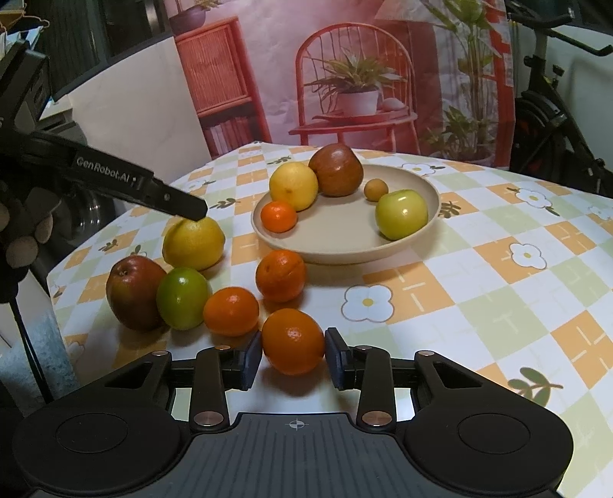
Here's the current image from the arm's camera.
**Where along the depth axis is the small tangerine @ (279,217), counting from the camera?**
Looks like 28.0 cm.

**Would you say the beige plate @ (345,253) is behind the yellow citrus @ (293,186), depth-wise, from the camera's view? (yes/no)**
no

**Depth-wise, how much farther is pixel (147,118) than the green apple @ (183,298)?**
Close to 81.3 cm.

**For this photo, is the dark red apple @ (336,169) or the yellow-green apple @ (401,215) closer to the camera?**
Should be the yellow-green apple.

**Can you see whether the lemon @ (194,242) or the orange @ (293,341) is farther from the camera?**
The more distant is the lemon.

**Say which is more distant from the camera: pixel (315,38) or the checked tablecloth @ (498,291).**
My answer is pixel (315,38).

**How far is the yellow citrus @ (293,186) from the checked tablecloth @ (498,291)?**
They're about 21.9 cm apart.

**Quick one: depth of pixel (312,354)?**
Close to 13.4 cm.

